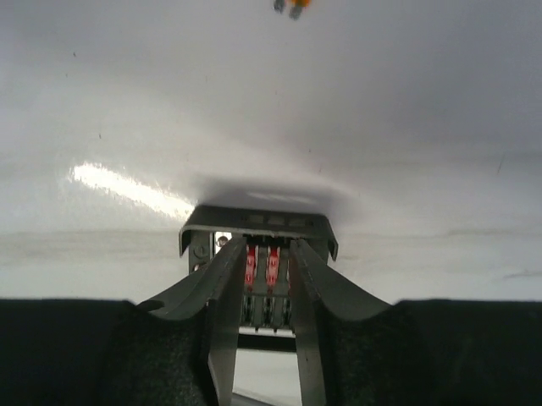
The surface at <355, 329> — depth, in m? Roughly 0.043 m from the viewpoint.
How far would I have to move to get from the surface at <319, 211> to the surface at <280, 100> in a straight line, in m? I'd say 0.073 m.
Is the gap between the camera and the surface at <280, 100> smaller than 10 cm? No
